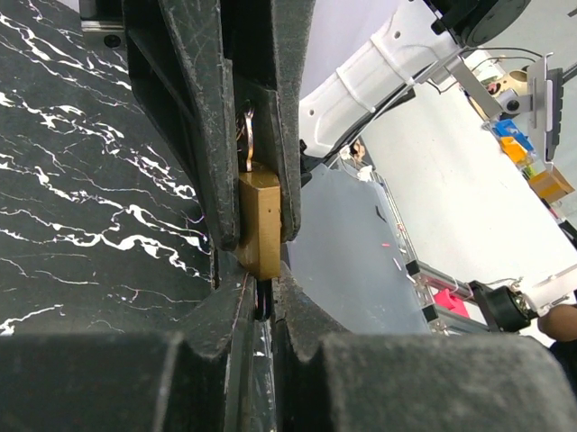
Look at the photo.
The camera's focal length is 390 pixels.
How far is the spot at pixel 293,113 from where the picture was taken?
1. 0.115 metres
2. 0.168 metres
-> 1
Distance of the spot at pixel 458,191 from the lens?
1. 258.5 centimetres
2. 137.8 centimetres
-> 1
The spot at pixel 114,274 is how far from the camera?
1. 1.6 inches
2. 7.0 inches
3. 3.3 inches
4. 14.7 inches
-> 4
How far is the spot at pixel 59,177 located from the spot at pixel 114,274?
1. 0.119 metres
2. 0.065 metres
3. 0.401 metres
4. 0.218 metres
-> 1
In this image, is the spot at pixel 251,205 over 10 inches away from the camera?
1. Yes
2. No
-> 2
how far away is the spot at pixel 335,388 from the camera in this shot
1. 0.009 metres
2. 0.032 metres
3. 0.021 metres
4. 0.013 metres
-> 2
